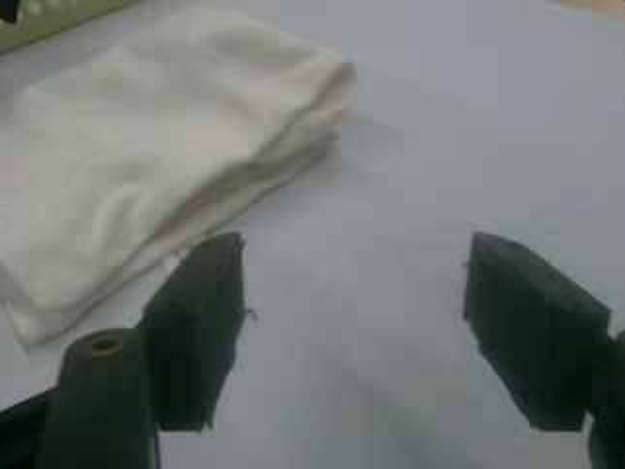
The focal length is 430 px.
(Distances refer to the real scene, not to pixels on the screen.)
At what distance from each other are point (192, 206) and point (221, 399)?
0.272 feet

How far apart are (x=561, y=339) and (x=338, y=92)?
0.510 ft

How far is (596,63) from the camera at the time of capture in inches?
10.90

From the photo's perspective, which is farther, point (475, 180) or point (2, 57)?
point (2, 57)

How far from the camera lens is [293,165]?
216 mm

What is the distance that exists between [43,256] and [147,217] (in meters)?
0.039

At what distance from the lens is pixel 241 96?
19.2 cm

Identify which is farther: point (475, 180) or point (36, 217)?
point (475, 180)

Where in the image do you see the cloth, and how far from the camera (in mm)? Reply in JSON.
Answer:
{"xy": [129, 167], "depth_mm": 178}

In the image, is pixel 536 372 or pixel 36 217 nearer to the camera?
pixel 536 372

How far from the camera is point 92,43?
32.7 cm

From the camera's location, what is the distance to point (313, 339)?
6.22 inches

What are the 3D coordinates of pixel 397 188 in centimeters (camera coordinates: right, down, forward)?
(4.2, -2.2, 20.7)

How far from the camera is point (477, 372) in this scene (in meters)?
0.147

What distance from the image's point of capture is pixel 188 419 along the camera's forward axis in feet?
0.234

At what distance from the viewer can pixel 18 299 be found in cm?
16.5

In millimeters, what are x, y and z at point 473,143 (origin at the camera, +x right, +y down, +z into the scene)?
(87, -49, 228)

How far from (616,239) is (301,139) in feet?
0.475
